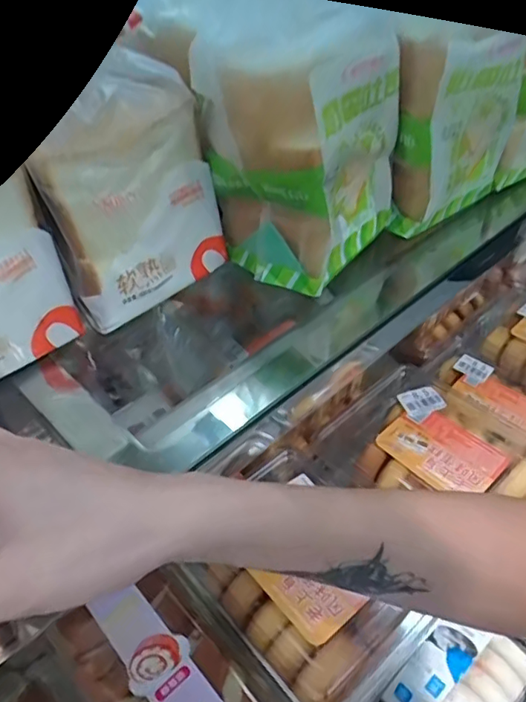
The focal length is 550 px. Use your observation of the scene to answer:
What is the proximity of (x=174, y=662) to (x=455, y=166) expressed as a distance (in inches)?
15.96

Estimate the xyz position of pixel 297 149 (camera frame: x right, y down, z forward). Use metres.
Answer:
(0.021, -0.121, 0.332)

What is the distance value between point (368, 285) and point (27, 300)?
0.260 m

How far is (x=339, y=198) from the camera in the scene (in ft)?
1.252

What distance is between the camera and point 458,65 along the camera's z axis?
1.190 feet

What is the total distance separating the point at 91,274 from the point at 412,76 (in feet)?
0.837

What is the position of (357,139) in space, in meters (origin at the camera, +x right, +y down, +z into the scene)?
(0.061, -0.137, 0.357)

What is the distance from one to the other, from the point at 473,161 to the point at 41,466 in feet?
1.241

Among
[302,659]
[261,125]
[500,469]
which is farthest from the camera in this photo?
[500,469]

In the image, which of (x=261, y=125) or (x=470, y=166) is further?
(x=470, y=166)

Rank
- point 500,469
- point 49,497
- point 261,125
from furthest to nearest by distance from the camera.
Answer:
point 500,469 → point 261,125 → point 49,497

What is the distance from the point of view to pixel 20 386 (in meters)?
0.363

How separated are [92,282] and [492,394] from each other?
456mm

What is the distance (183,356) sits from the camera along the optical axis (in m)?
0.723

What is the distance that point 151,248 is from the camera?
0.383m

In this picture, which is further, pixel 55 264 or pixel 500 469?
pixel 500 469

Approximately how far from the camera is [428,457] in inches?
19.04

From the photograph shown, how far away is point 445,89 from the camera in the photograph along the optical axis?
0.374m

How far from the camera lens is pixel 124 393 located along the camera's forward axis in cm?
73.6

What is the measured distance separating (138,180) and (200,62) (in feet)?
0.263

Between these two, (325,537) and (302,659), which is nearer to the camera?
(325,537)

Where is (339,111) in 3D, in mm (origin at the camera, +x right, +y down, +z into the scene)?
(47, -146, 337)

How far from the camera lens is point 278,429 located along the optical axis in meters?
0.525
